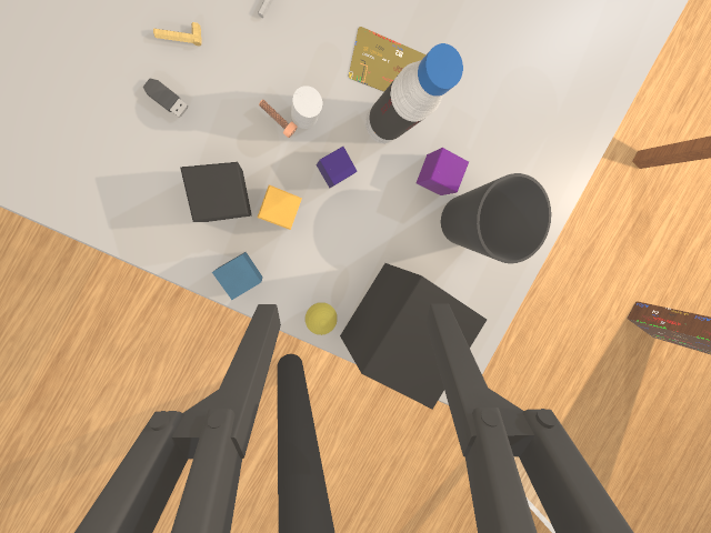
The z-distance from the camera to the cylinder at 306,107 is 28.0 centimeters.
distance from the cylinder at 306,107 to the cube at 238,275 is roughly 17.3 centimeters
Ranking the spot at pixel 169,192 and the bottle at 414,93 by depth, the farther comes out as the spot at pixel 169,192.
